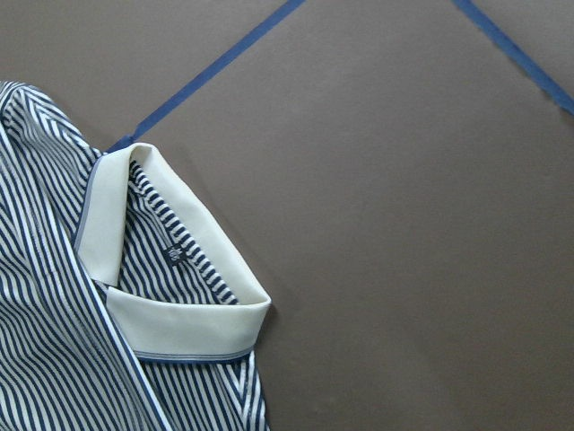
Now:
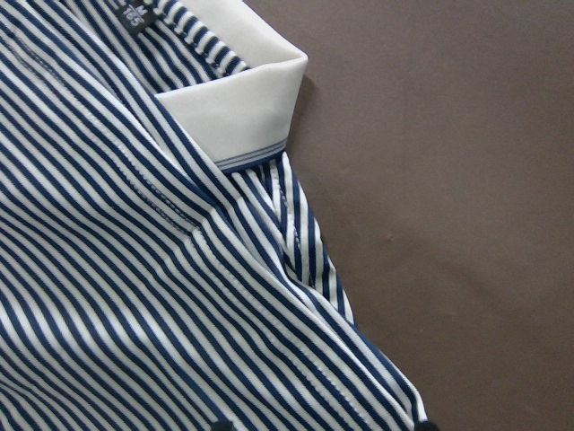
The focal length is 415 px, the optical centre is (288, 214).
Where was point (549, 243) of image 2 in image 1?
out of view
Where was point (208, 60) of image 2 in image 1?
[213, 289]
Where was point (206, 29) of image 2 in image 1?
[215, 271]
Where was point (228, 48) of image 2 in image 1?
[226, 285]
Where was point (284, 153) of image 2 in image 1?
[252, 352]
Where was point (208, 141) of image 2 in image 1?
[205, 341]
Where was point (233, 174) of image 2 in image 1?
[217, 364]
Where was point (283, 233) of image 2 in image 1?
[242, 407]
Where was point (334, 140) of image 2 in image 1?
[283, 350]
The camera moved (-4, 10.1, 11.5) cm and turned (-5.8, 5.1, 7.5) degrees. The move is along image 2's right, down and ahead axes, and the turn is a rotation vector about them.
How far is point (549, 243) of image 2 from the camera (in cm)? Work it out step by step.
Match in image 1: out of view, so can't triangulate
Depth ≈ 17.5 cm
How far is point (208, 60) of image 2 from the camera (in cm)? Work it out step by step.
Match in image 1: (213, 289)
Lens distortion: small
Without the rotation = (213, 289) rotated by (5.8, -5.1, -7.5) degrees = (183, 259)
Shift in y = 259 - 60 = 199 px
Pixels from centre = 259 - 214 = 45 px
Depth = (focal length * move down - pixels from centre * move ahead) / shift = (415 * 10.1 - 45 * 11.5) / 199 = (4191.5 - 517.5) / 199 = 3674 / 199 = 18.5 cm
